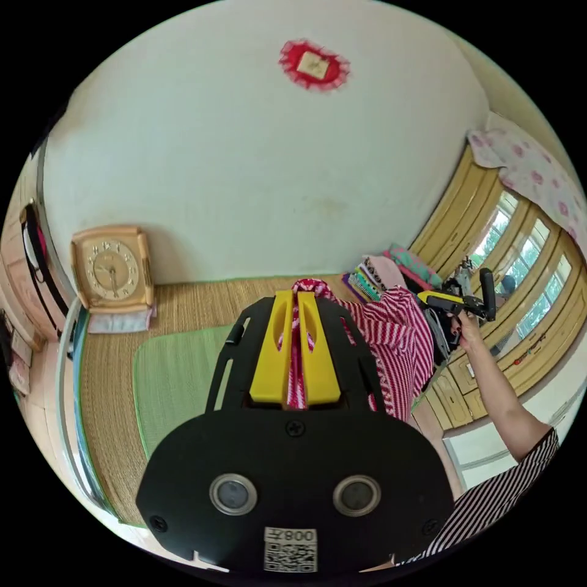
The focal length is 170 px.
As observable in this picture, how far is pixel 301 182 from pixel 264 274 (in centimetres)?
49.0

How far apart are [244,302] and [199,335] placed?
0.249m

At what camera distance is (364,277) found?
0.998 meters

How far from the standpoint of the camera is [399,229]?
3.623ft

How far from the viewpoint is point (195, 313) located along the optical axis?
62.9 centimetres

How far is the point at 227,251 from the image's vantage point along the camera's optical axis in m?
0.701

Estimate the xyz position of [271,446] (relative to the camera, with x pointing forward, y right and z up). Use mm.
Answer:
(42, -8, -46)

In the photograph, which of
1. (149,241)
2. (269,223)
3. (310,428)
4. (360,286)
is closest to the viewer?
(310,428)

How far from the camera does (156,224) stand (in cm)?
45.3

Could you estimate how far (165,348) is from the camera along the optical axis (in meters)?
0.490

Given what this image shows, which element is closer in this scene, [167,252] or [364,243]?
[167,252]

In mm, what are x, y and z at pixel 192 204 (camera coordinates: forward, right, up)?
(481, -363, 330)

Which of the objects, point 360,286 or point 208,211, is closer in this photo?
point 208,211

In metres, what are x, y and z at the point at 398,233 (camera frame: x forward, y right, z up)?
(1.136, 0.790, 0.511)

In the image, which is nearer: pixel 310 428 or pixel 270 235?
pixel 310 428

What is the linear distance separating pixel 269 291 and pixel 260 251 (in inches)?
7.92

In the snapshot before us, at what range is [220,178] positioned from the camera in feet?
1.521

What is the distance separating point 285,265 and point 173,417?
833 millimetres

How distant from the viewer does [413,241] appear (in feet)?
4.297

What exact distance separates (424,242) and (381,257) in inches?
26.46

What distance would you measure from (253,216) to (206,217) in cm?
18.4

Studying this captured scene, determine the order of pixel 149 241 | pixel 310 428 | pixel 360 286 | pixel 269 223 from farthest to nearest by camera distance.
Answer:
1. pixel 360 286
2. pixel 269 223
3. pixel 149 241
4. pixel 310 428

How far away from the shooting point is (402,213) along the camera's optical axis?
98.7cm
